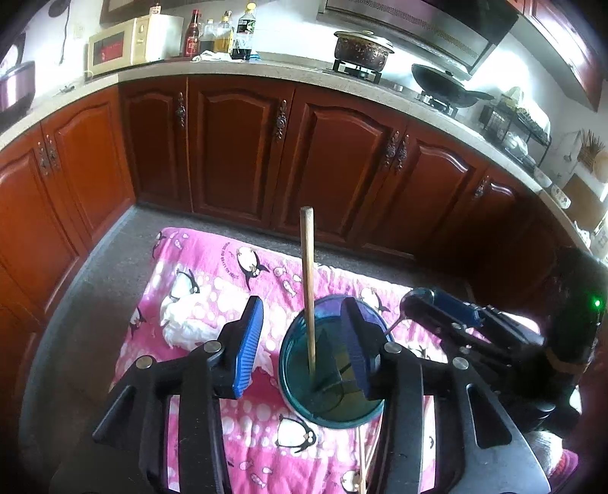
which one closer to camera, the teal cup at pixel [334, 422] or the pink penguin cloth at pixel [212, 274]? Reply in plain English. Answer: It's the teal cup.
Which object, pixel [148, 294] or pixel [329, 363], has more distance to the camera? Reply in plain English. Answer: My answer is pixel [148, 294].
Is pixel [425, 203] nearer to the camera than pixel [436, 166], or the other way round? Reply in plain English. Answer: pixel [436, 166]
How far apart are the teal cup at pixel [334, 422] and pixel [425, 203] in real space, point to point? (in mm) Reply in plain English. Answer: About 929 mm apart.
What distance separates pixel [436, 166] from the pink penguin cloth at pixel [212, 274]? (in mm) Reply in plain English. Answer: Somewhere around 849 mm.
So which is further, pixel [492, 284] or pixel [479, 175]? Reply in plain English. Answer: Looks like pixel [492, 284].
